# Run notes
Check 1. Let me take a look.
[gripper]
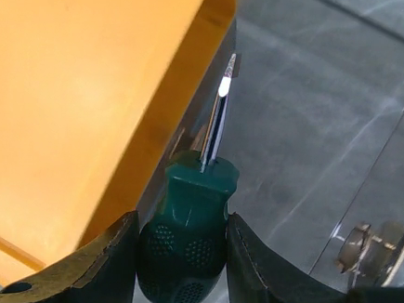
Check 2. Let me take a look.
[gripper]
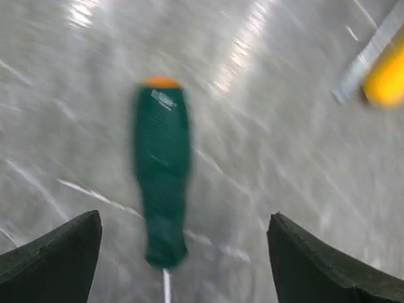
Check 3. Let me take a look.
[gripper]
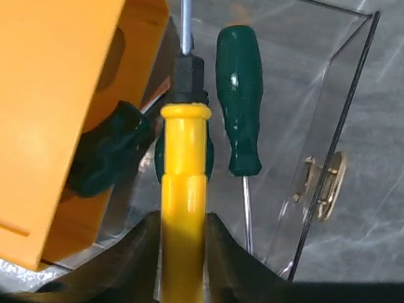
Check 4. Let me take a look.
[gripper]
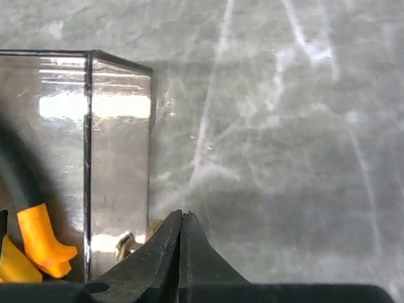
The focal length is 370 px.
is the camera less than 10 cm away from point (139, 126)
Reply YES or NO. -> NO
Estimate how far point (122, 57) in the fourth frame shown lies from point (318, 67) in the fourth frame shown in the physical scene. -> 8.7 cm
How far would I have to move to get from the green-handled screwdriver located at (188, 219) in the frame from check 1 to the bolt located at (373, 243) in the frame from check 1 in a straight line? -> 9.0 cm
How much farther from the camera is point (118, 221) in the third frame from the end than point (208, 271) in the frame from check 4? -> 9.7 cm
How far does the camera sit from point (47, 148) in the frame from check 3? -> 16.9 cm
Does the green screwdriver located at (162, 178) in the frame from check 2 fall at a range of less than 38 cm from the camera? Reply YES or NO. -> YES
